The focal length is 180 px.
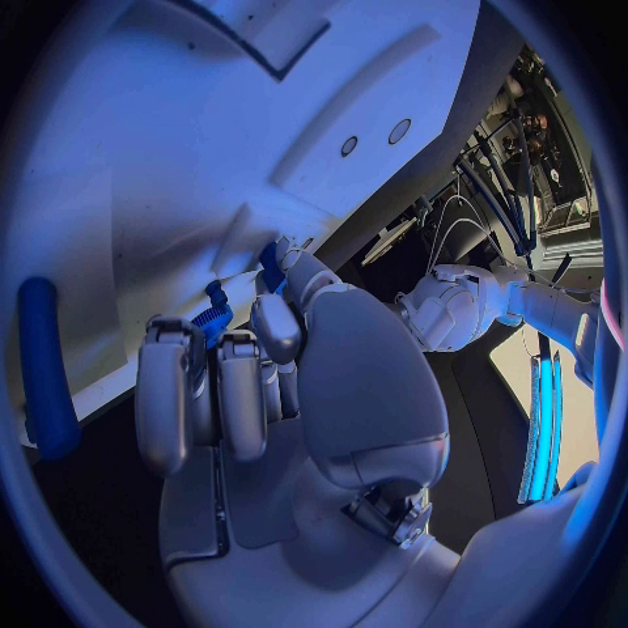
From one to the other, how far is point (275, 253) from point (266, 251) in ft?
0.03

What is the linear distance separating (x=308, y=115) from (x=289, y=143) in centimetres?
1.5

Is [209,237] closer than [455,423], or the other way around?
[209,237]

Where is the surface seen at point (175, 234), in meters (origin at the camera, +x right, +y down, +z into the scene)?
(-0.065, -0.031, 0.069)

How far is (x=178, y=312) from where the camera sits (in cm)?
12.2

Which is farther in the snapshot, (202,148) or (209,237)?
(209,237)

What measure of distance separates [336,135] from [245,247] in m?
0.08

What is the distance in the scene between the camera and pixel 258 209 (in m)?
0.10

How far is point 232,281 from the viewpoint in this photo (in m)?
0.15

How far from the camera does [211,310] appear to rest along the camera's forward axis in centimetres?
16.1

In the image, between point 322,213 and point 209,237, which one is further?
point 322,213

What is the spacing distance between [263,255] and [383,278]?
2597mm

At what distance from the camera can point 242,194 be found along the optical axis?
82mm

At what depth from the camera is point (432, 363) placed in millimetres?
2258

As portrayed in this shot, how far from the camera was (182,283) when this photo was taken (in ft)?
0.33

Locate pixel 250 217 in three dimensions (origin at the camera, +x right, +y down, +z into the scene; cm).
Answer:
(-3.5, -4.6, 9.6)

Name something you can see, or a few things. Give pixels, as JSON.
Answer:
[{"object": "long blue cylinder", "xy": [42, 373]}, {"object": "board", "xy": [157, 158]}]

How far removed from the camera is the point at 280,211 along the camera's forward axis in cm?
11.2
